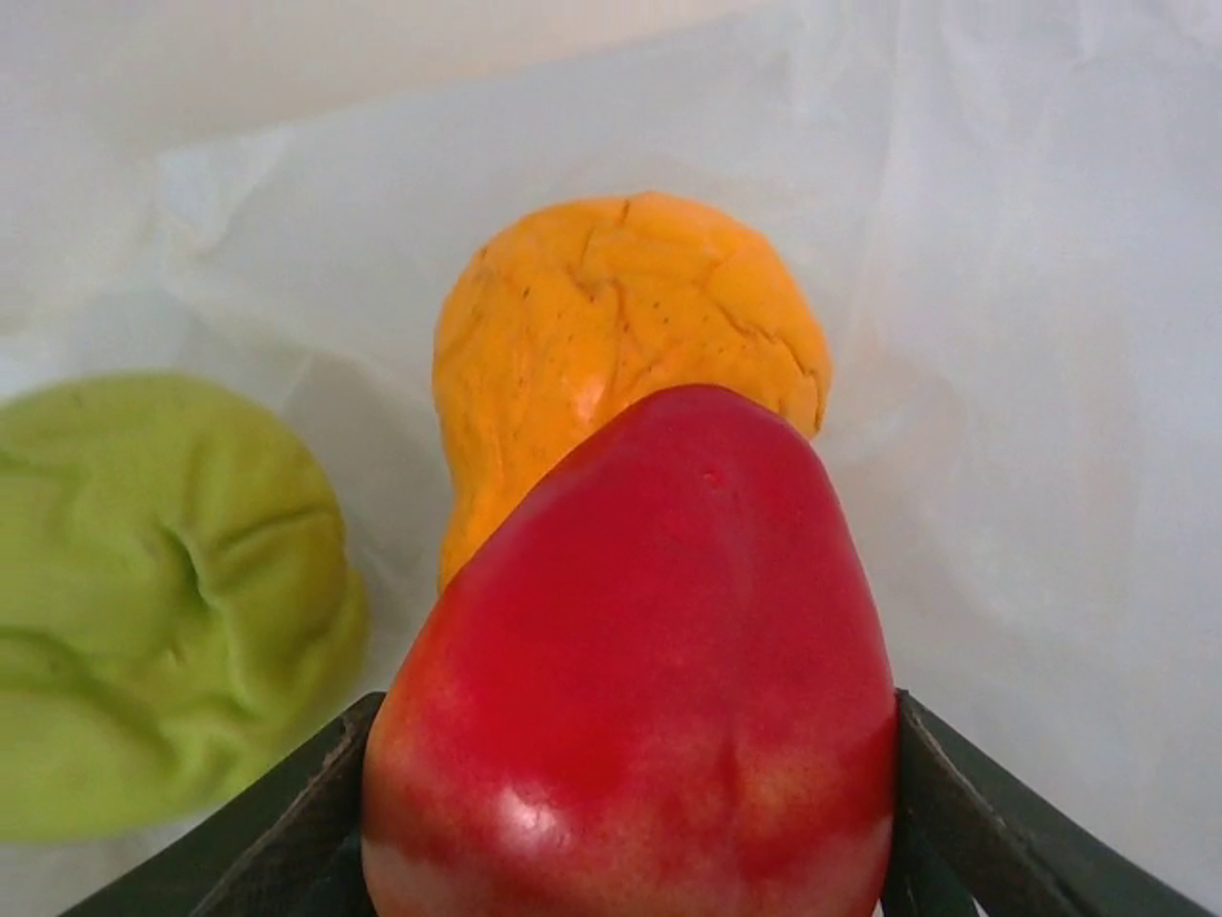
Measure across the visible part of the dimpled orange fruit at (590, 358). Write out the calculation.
Real size ≈ 6.5 cm
Edge pixels: (441, 419), (791, 276)
Size in pixels = sqrt((791 - 441)^2 + (419 - 276)^2) = 378 px
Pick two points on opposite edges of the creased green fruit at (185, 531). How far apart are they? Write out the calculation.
Real size ≈ 6.3 cm
Edge pixels: (185, 377), (185, 814)
Size in pixels = 814 - 377 = 437 px
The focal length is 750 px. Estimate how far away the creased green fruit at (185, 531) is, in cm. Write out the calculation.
Depth = focal length * real size / size in pixels = 750 * 6.3 / 437 = 10.8 cm
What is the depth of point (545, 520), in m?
0.09
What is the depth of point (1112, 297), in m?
0.19
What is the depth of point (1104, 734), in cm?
13.6
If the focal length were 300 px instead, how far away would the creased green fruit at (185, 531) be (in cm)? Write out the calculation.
Depth = focal length * real size / size in pixels = 300 * 6.3 / 437 = 4.3 cm
